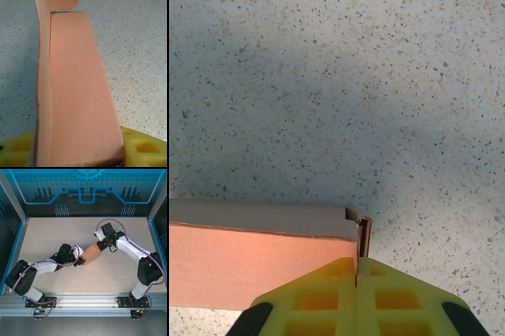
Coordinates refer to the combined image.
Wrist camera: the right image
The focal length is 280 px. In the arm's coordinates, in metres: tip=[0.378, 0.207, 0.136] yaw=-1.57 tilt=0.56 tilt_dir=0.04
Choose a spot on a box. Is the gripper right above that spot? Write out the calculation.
Box: at (232, 262)
Spot straight below the gripper: (359, 231)
Offset right in the image: about -0.049 m
Offset up in the image: about 0.001 m
Image right, in the arm's axes = (cos(yaw), sin(yaw)) = (cos(-1.57), sin(-1.57)) = (0.001, -1.000)
Image up, in the arm's axes = (-sin(yaw), cos(yaw)) = (1.000, 0.001)
Move = offset right * image right + offset up * image up = -0.049 * (0.001, -1.000) + 0.001 * (1.000, 0.001) = (0.001, 0.049) m
Goal = tip + move = (0.378, 0.207) + (0.001, 0.049) = (0.379, 0.256) m
Length of the move = sqrt(0.001^2 + 0.049^2) = 0.049 m
Lined up (within 0.02 m)? 0.049 >= 0.02, so no
